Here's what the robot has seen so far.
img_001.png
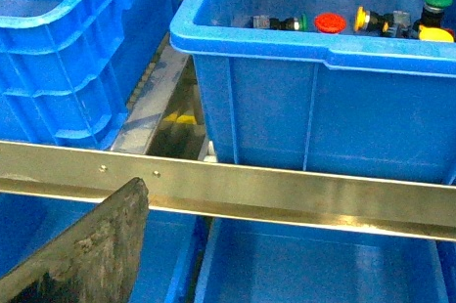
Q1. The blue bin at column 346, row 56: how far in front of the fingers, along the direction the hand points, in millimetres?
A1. 173 millimeters.

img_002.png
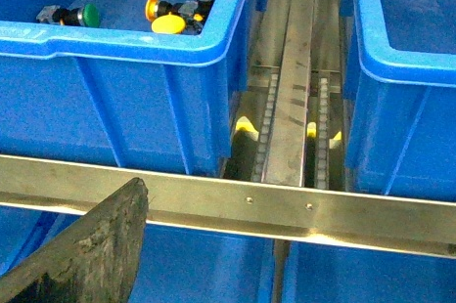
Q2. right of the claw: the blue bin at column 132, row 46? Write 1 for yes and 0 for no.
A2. 0

